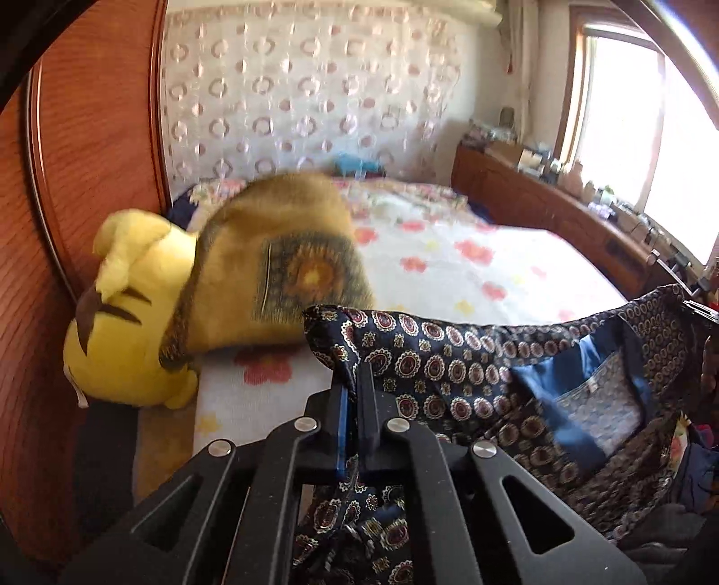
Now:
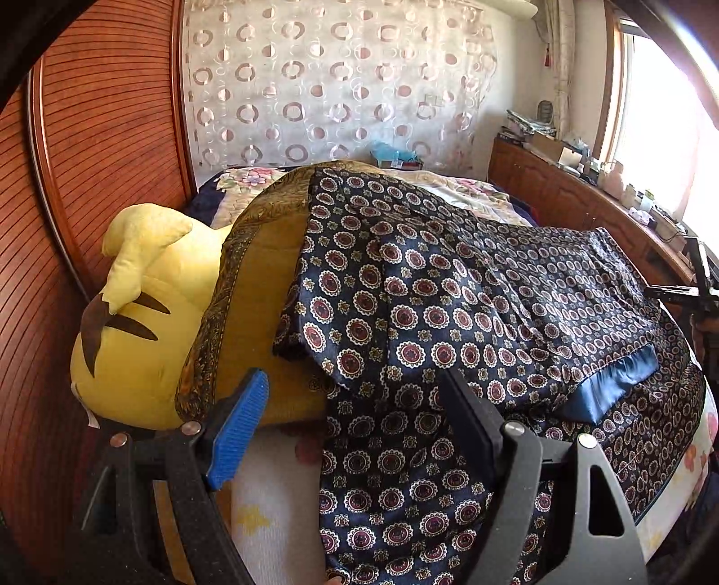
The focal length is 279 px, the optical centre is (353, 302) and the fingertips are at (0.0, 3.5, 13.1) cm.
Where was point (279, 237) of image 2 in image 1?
[243, 231]
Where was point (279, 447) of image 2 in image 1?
[231, 373]
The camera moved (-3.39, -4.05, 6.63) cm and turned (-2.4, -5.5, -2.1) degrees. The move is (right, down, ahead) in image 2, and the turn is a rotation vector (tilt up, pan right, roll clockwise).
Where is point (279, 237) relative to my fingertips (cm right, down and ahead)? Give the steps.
In image 1: (243, 231)
Lens distortion: too large to triangulate
Depth by eye ≈ 21.5 cm
Right of the camera ≈ -5.9 cm
Down from the camera ≈ -5.2 cm
Offset = (right, down, depth) - fingertips = (-5.9, -5.2, 21.5) - (0.0, 3.5, 13.1) = (-5.9, -8.7, 8.4) cm
Between the fingers? no
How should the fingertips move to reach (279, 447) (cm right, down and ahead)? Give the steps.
In image 1: (231, 373)
Lens distortion: too large to triangulate
Depth by eye ≈ 14.3 cm
Right of the camera ≈ -4.3 cm
Down from the camera ≈ 8.4 cm
Offset = (right, down, depth) - fingertips = (-4.3, 8.4, 14.3) - (0.0, 3.5, 13.1) = (-4.3, 4.9, 1.2) cm
Between the fingers? no
